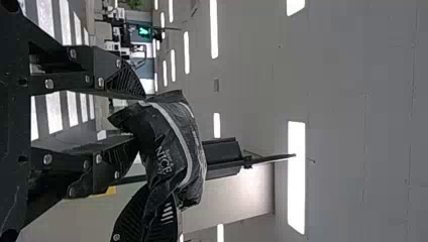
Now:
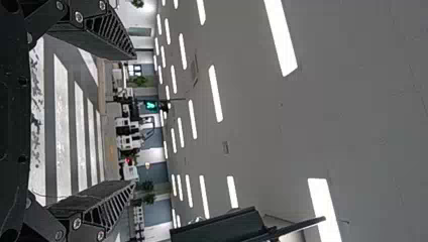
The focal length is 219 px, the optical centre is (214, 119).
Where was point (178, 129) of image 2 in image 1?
[170, 62]
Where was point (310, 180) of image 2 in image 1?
[290, 123]
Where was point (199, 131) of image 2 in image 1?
[192, 66]
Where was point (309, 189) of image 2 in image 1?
[287, 130]
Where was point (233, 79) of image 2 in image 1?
[235, 12]
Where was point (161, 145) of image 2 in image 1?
[151, 77]
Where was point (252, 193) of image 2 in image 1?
[235, 130]
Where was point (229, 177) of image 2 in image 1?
[216, 114]
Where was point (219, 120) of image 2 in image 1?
[214, 56]
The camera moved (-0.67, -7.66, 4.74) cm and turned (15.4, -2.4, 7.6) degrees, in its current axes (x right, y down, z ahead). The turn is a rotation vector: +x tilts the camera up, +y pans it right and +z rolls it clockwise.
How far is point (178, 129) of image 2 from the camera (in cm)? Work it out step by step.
Match in image 1: (170, 62)
Lens distortion: small
Corrected for the turn = (170, 62) rotated by (-15.4, 2.4, -7.6) degrees = (178, 128)
Parallax in y = 128 - 129 = -1 px, too small to triangulate
Depth by eye ≈ 879.7 cm
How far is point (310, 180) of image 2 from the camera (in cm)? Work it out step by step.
Match in image 1: (290, 123)
Lens distortion: small
Corrected for the turn = (290, 123) rotated by (-15.4, 2.4, -7.6) degrees = (307, 172)
Parallax in y = 172 - 180 = -8 px, too small to triangulate
Depth by eye ≈ 229.2 cm
